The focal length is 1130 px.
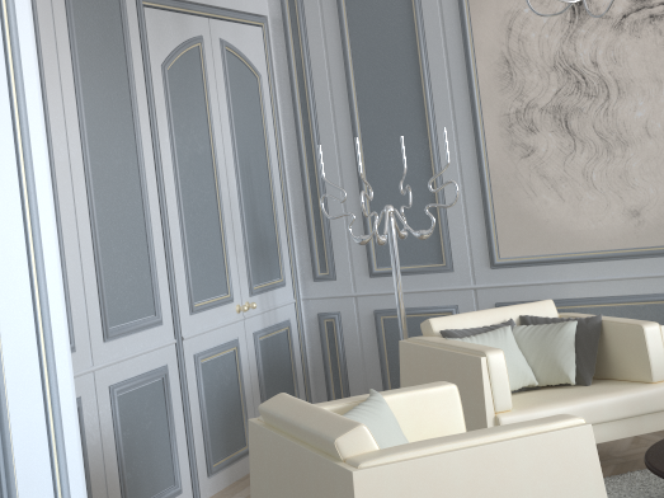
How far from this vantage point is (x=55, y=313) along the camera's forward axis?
2.12 m

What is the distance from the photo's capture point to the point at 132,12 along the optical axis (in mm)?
4374

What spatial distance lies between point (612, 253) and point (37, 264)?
3443 millimetres

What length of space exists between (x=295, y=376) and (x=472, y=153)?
136 cm

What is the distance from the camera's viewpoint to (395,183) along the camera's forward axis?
538 centimetres

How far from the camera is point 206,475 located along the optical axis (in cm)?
463

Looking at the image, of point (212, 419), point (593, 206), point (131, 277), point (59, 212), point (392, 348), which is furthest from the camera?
point (392, 348)

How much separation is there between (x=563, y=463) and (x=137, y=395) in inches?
72.0

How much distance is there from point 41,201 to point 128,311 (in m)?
2.12

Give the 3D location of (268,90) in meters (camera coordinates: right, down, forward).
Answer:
(-0.31, -0.77, 5.48)

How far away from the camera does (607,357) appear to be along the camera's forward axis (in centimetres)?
459

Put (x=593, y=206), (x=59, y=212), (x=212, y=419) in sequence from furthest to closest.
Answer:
(x=593, y=206), (x=212, y=419), (x=59, y=212)

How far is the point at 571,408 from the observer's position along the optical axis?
13.8 feet

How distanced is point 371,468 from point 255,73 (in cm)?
299

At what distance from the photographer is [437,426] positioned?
356 cm

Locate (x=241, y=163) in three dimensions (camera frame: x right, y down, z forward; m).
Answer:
(-0.41, -0.39, 5.15)

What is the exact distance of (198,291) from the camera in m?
4.69

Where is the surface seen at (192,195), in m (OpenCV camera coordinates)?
(-0.59, -0.23, 4.70)

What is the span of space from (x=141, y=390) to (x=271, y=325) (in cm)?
117

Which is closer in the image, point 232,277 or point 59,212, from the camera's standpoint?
point 59,212

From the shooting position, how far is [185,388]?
4515mm

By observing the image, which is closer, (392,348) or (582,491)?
(582,491)

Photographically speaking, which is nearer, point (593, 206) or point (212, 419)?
point (212, 419)
